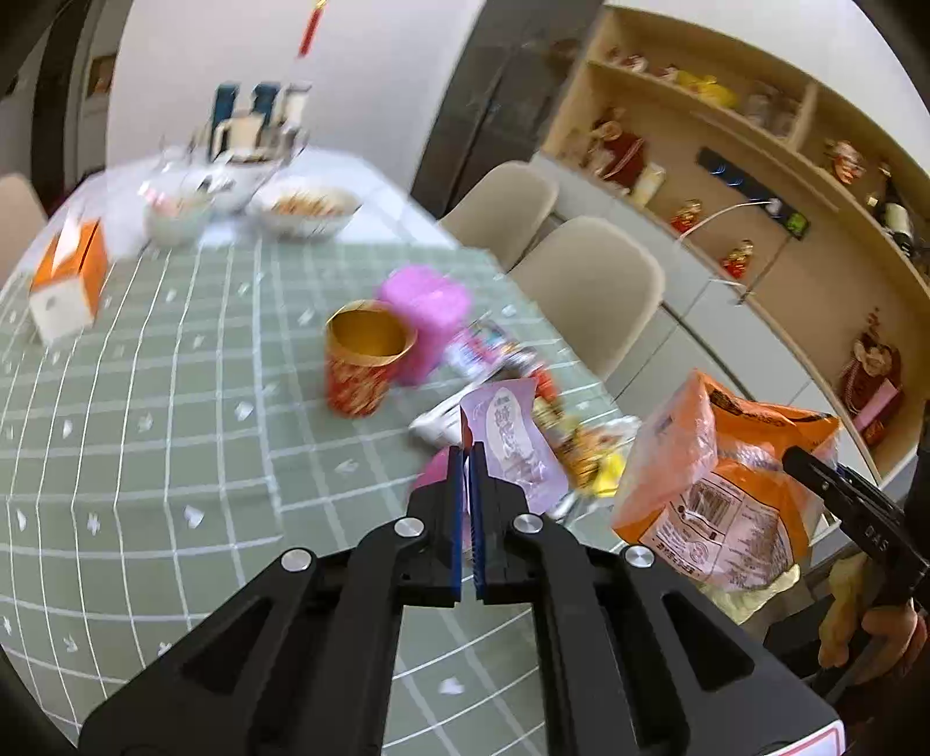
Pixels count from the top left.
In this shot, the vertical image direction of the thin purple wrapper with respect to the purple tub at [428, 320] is down.
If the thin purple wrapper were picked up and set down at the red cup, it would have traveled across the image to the left.
